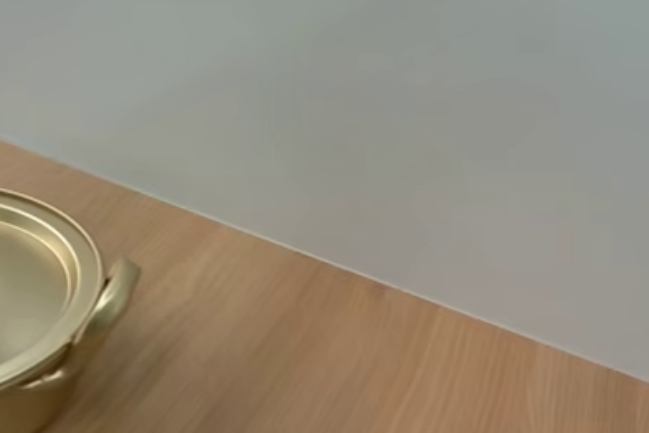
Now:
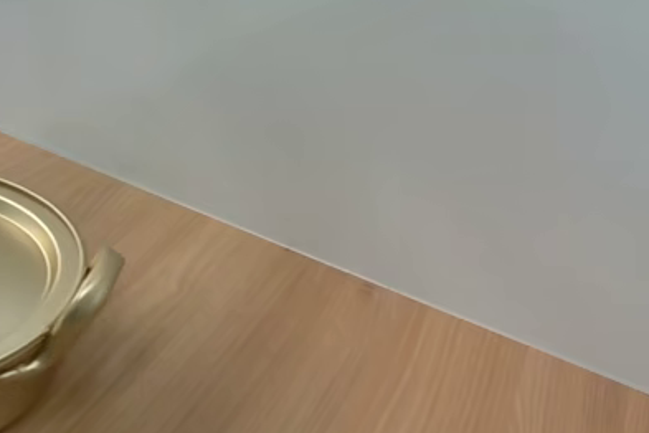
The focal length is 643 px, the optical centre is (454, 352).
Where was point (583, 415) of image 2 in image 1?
[594, 409]
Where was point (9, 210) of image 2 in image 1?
[28, 224]
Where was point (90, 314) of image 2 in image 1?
[110, 323]
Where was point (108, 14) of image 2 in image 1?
[117, 28]
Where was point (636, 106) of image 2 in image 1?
[639, 103]
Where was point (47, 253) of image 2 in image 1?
[66, 265]
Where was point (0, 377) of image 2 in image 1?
[27, 387]
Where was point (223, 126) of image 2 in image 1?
[233, 134]
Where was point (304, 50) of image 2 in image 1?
[310, 57]
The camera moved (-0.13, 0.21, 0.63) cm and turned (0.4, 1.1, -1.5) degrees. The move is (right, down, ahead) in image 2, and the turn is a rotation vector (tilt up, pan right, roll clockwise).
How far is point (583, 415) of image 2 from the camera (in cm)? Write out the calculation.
Same point in image 1: (594, 409)
Lens distortion: small
Without the rotation = (594, 409) rotated by (-0.4, -1.1, 1.5) degrees = (580, 417)
Disparity in x = 580 − 583 = -3 px, too small to triangulate
Depth ≈ 45.5 cm
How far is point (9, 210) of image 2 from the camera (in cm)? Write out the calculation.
Same point in image 1: (28, 224)
Lens distortion: too large to triangulate
Depth ≈ 34.8 cm
